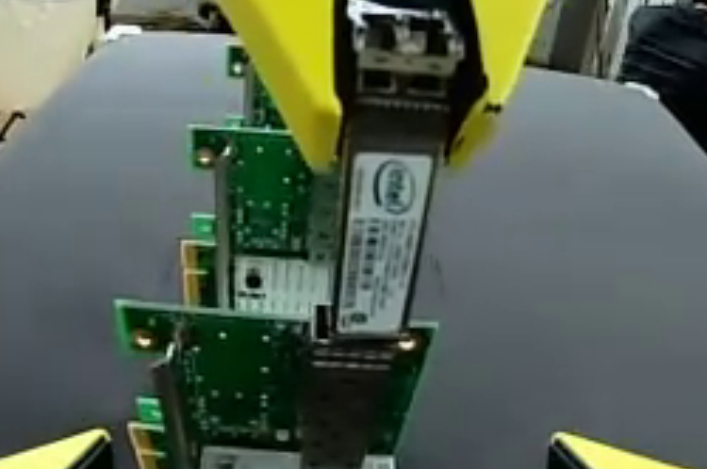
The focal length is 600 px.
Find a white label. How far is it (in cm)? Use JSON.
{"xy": [391, 185], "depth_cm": 8.4}
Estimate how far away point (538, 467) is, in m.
0.254
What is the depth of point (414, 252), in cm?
9.1
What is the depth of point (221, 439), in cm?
13.8
